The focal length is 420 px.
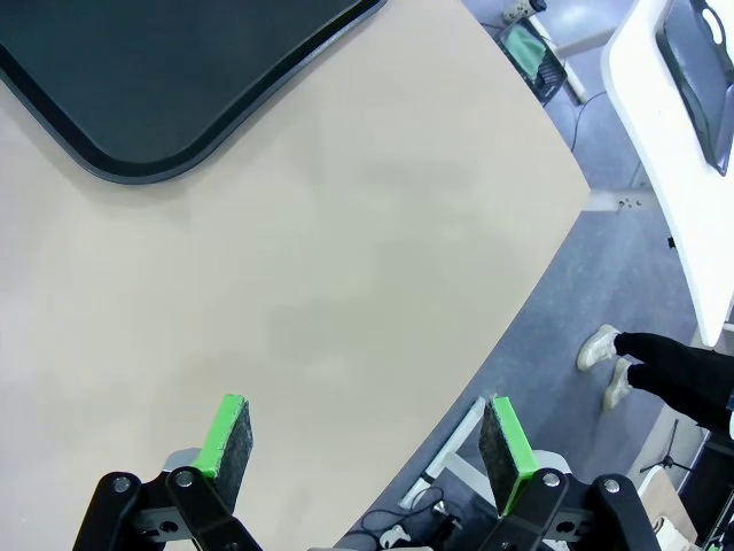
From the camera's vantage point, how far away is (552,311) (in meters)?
1.519

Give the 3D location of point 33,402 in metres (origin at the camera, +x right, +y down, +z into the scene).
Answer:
(-0.215, 0.075, 0.195)

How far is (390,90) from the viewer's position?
271mm

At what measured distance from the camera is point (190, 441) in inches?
9.48

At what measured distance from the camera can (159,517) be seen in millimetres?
80

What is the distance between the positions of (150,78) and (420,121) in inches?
7.36

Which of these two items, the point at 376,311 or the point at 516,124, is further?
the point at 516,124

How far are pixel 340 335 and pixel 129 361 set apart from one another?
13.9cm

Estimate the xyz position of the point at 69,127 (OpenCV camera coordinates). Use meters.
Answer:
(-0.176, -0.093, 0.185)

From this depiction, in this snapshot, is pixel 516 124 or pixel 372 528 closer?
pixel 516 124

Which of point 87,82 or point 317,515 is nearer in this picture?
point 87,82

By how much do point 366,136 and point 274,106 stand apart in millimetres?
65

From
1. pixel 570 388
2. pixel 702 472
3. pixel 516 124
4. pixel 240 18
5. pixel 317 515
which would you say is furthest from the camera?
pixel 702 472

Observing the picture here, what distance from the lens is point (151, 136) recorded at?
211 mm

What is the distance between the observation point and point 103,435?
0.217 m

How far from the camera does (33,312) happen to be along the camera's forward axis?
0.193 meters

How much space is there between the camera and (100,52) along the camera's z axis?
188mm

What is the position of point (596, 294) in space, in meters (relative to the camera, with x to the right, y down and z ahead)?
(1.004, 0.041, 1.628)

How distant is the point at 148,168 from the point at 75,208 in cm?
5.3

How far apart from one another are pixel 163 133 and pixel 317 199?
10.6 cm

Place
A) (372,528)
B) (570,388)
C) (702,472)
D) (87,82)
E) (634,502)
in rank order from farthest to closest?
(702,472)
(570,388)
(372,528)
(87,82)
(634,502)

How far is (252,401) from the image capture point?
0.255m

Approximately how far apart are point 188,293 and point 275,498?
0.160 meters
